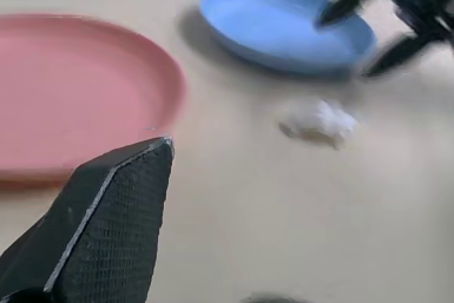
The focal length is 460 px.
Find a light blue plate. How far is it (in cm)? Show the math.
Location: (263, 21)
Edges: (200, 7), (372, 50)
Apparent size = sqrt((372 - 200)**2 + (50 - 7)**2) = 177 px
Physical size ~ 18.2 cm
Distance = focal length * physical size / apparent size = 460 * 18.2 / 177 = 47.3 cm
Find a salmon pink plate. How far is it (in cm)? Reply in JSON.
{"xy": [22, 98], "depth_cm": 32.1}
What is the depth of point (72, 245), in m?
0.06
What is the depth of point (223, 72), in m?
0.41
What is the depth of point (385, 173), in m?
0.34
